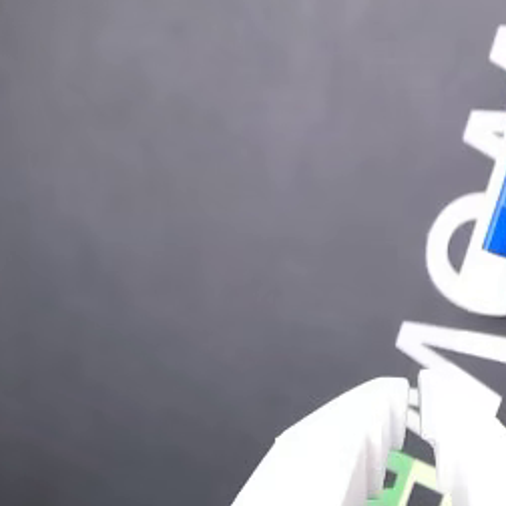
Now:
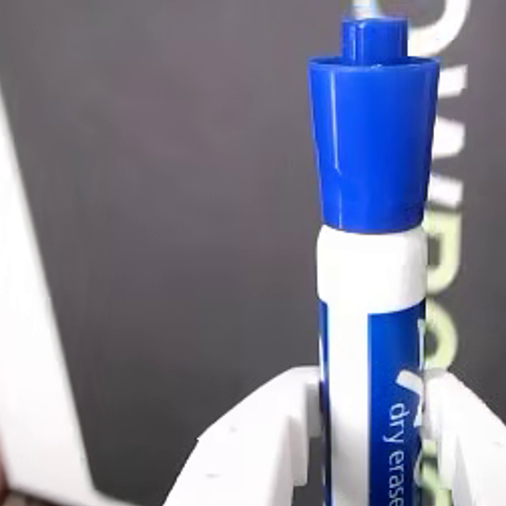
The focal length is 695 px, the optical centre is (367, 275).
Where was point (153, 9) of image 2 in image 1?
[187, 166]
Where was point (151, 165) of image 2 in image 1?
[128, 317]
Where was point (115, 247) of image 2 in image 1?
[53, 385]
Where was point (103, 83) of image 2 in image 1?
[100, 217]
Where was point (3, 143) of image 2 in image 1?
out of view
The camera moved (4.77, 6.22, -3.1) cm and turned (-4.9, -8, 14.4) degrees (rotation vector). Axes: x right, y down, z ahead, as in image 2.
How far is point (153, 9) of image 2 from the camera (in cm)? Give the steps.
Match in image 1: (187, 166)
Lens distortion: small
Corrected for the turn = (187, 166) rotated by (4.9, 8, -14.4) degrees = (257, 145)
Parallax in y = 145 - 9 = 136 px
Pixels from centre = 145 - 275 = -130 px
Depth = (focal length · move down - pixels from centre · move ahead) / parallax = (695 · 6.22 - (-130) · (-3.1)) / 136 = (4322.9 - 403) / 136 = 3919.9 / 136 = 28.8 cm
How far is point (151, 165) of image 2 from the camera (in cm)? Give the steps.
Match in image 1: (128, 317)
Lens distortion: small
Corrected for the turn = (128, 317) rotated by (4.9, 8, -14.4) degrees = (242, 302)
Parallax in y = 302 - 165 = 137 px
Pixels from centre = 302 - 275 = 27 px
Depth = (focal length · move down - pixels from centre · move ahead) / parallax = (695 · 6.22 - 27 · (-3.1)) / 137 = (4322.9 - (-83.7)) / 137 = 4406.6 / 137 = 32.2 cm
